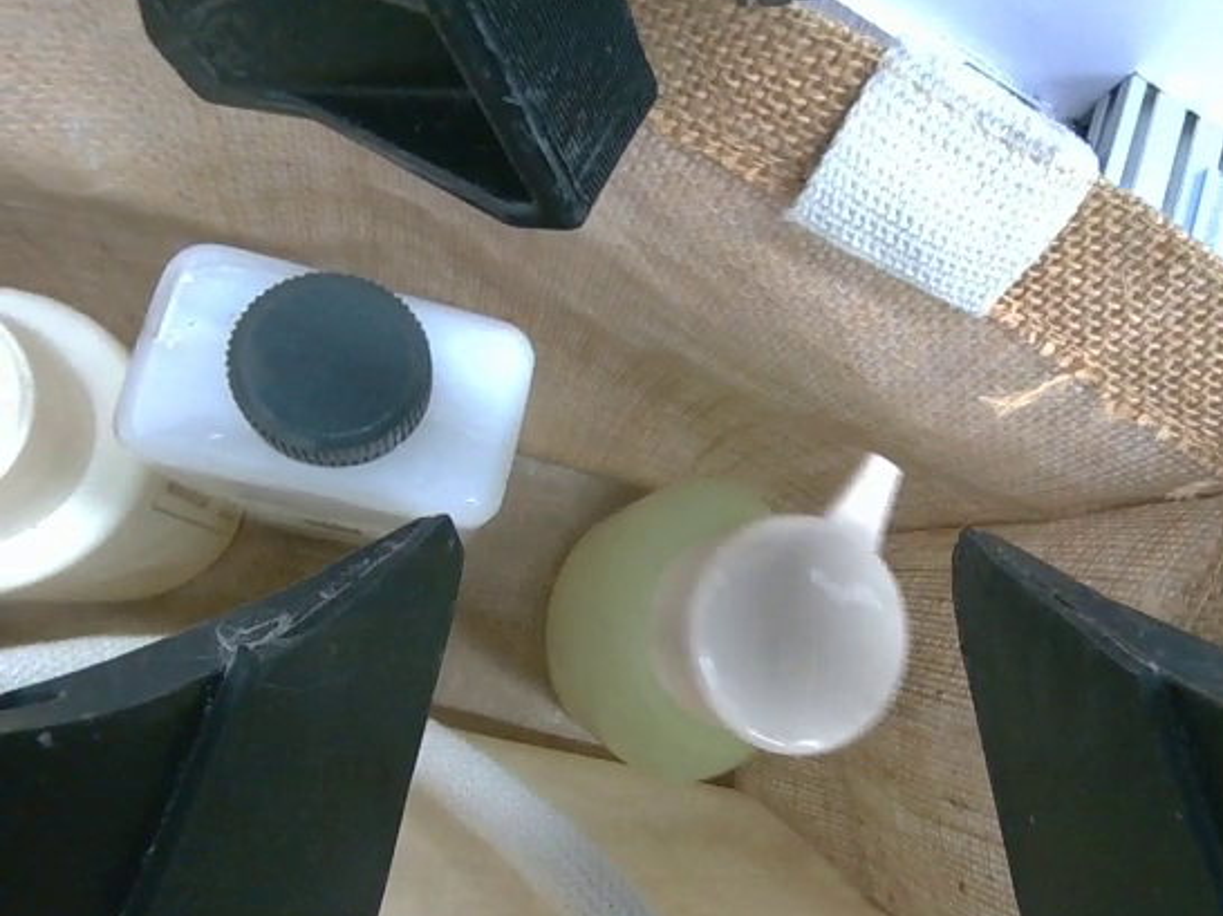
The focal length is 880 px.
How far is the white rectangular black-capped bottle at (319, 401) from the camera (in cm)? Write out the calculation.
Physical span: about 7.4 cm
Edge pixels: (137, 345), (511, 460)
Span in pixels = sqrt((511 - 137)^2 + (460 - 345)^2) = 391 px
Depth = focal length * physical span / span in pixels = 880 * 7.4 / 391 = 16.7 cm
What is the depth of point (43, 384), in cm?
16.8
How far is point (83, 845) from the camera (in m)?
0.061
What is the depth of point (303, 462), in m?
0.165
